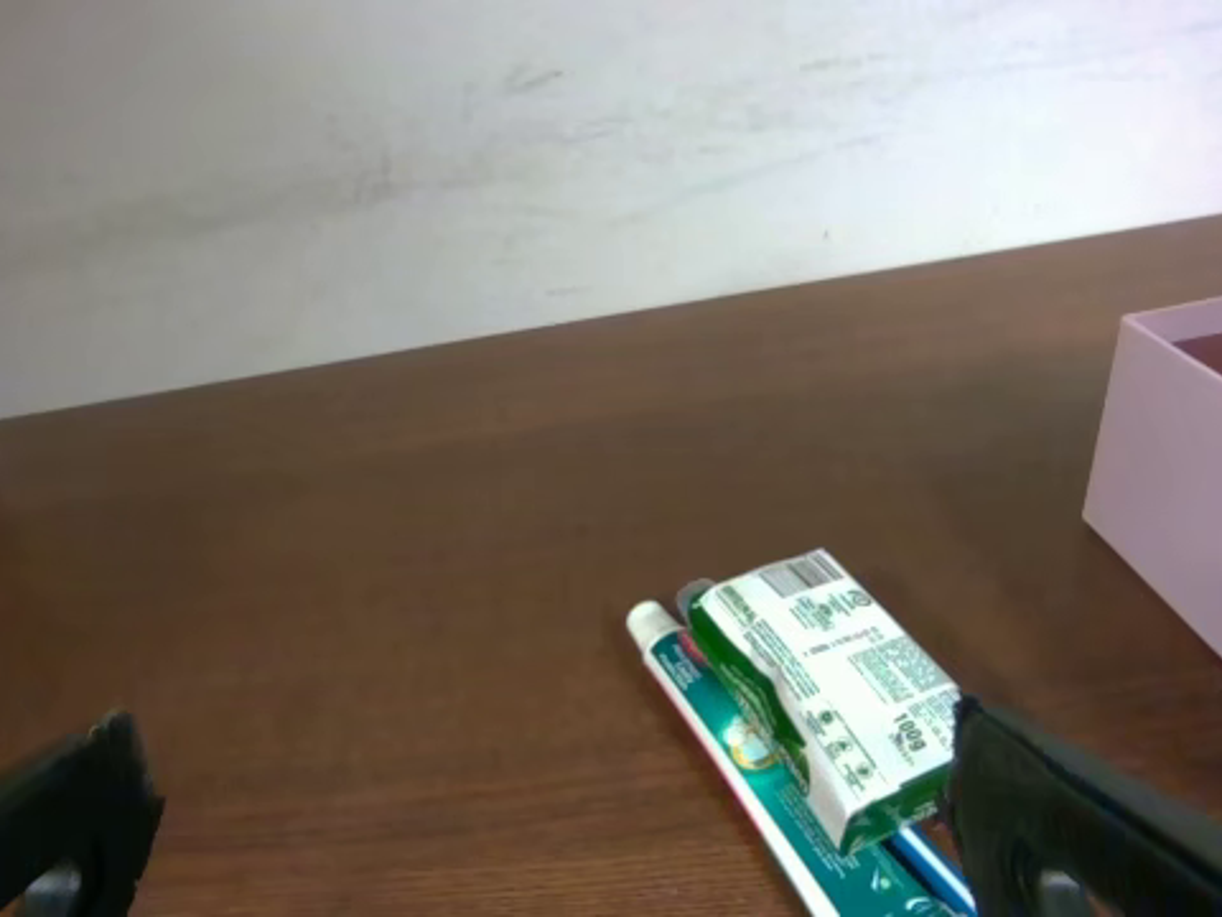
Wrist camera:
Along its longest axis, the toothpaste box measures 9 centimetres.
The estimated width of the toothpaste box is 5 centimetres.
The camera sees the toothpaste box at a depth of 24 centimetres.
